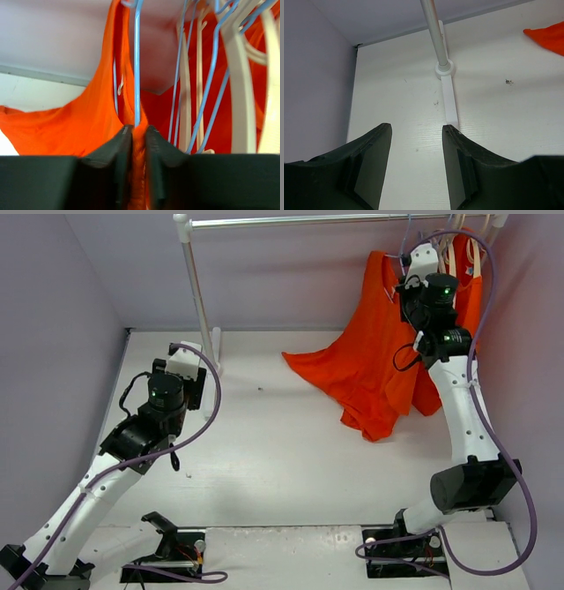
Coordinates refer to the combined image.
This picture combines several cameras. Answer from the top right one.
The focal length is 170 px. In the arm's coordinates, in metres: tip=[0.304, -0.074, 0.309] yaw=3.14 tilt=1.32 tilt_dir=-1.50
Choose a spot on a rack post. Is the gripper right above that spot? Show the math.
Rack post: at (435, 35)
Where the gripper would land: (453, 164)
Offset right in the picture ≈ -0.002 m
Offset up in the picture ≈ 0.248 m
Picture right, in the arm's axes = (cos(yaw), sin(yaw)) = (cos(3.14), sin(3.14)) = (-1.000, 0.002)
Picture up, in the arm's axes = (-sin(yaw), cos(yaw)) = (-0.002, -1.000)
Move = offset right · picture right + offset up · picture up = -0.002 · (-1.000, 0.002) + 0.248 · (-0.002, -1.000) = (0.002, -0.248) m
Target = tip + move = (0.304, -0.074) + (0.002, -0.248) = (0.306, -0.322) m
Distance to move = √(0.002² + (-0.248)²) = 0.248 m
Lined up (within 0.02 m)? 0.248 ≥ 0.02, so no
